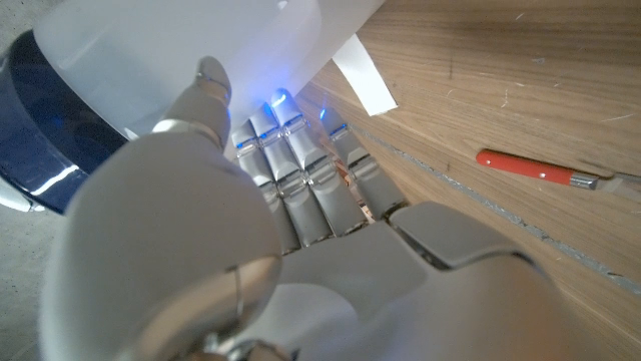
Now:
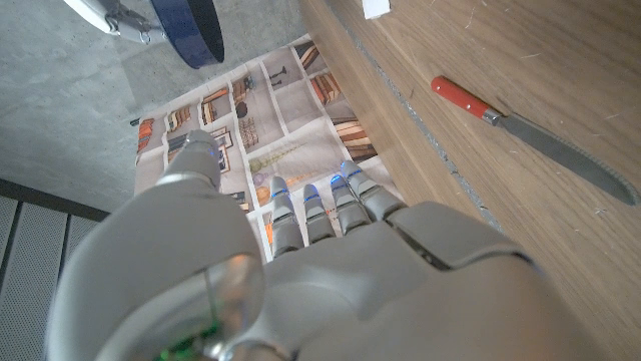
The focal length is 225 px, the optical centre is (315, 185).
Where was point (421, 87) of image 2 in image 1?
[460, 161]
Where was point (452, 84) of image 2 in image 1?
[505, 155]
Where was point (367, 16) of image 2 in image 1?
[371, 114]
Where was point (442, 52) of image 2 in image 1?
[477, 129]
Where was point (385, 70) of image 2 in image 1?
[406, 151]
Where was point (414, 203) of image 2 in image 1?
hidden
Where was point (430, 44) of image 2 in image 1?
[458, 125]
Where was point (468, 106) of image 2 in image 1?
[542, 175]
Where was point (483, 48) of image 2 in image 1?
[536, 120]
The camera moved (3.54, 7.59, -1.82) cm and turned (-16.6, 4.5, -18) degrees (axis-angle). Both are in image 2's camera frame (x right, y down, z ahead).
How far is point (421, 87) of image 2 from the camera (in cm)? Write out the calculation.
In image 1: (460, 161)
Lens distortion: small, but non-square pixels can throw off triangulation
Depth ≈ 34.8 cm
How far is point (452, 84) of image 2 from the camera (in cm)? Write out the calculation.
In image 1: (505, 155)
Lens distortion: small, but non-square pixels can throw off triangulation
Depth ≈ 27.7 cm
